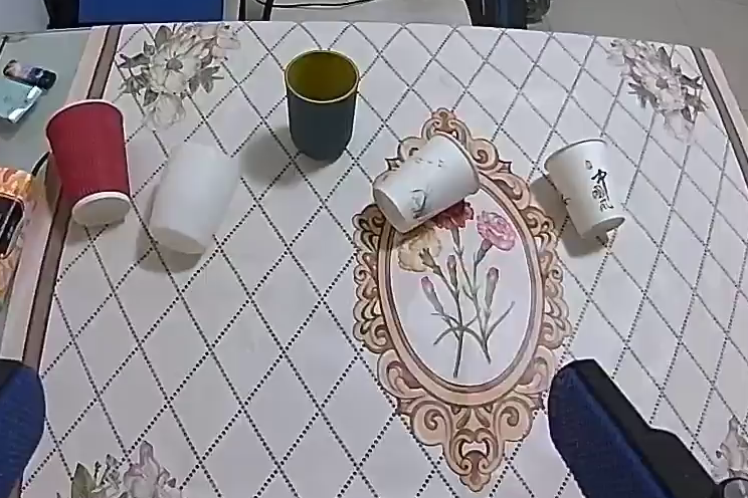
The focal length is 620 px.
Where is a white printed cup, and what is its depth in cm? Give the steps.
Location: (425, 182)
Edges: (382, 211), (467, 155)
Size in pixels = √((467 − 382)² + (211 − 155)²) = 102 px
True size ≈ 9.9 cm
Depth = focal length × true size / size in pixels = 620 × 9.9 / 102 = 60.2 cm
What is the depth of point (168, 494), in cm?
47.6
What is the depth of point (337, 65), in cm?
60.9
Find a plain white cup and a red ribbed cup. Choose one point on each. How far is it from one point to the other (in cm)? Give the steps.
Plain white cup: pixel (194, 197), depth ≈ 57.2 cm
Red ribbed cup: pixel (90, 162), depth ≈ 58.9 cm
Difference across the image ≈ 11.3 cm
Depth difference = 58.9 − 57.2 = 1.7 cm
Straight-line distance = √(difference across the image² + depth difference²) = √(11.3² + 1.7²) = 11.4 cm
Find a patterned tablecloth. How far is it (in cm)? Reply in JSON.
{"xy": [290, 406], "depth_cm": 52.0}
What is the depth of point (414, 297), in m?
0.573
